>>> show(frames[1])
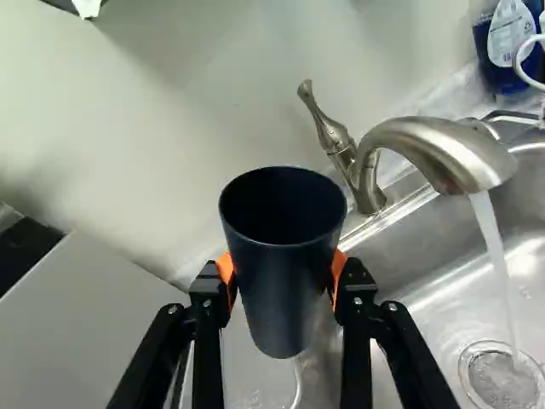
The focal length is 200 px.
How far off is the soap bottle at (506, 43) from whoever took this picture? 12.4 in
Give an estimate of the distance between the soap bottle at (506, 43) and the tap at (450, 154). 15.3 in
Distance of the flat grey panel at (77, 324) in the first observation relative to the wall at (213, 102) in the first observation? 16.6 in
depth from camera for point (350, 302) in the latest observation 4.8 in
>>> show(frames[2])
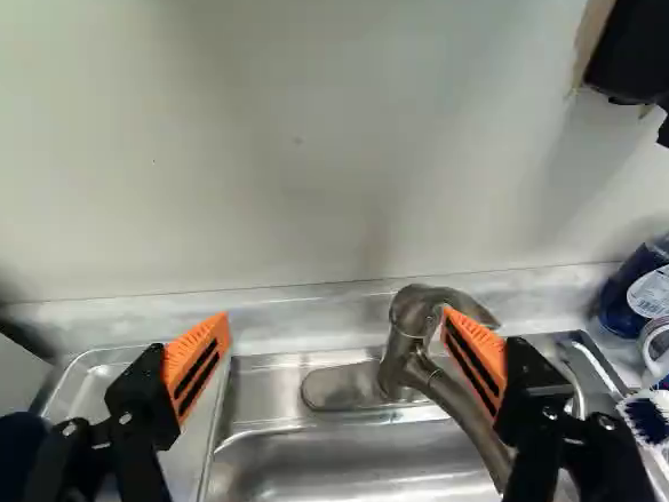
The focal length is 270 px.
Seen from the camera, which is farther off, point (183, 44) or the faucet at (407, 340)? the faucet at (407, 340)
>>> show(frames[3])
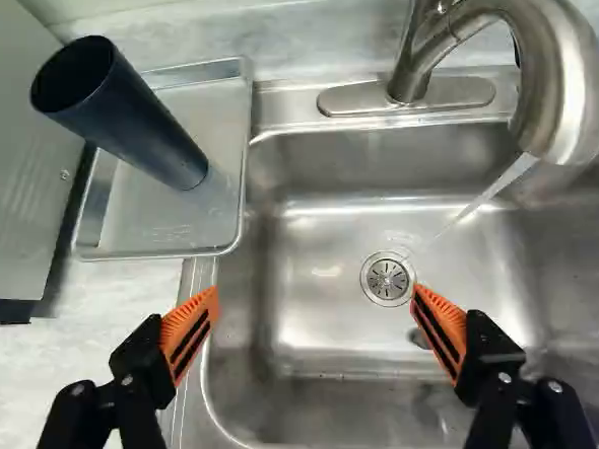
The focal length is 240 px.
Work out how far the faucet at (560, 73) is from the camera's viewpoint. 4.8 in
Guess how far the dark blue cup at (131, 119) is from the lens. 9.5 in
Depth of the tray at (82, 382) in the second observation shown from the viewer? 15.4 in
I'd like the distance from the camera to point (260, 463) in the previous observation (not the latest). 15.5 in
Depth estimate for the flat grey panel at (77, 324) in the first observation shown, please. 12.0 in
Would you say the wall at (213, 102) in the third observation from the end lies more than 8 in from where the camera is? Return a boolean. true
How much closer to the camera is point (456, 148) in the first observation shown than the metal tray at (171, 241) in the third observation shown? 7.8 in
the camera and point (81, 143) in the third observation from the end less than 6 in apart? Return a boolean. false
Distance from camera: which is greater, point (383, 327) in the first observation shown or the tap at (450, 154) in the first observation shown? the tap at (450, 154) in the first observation shown
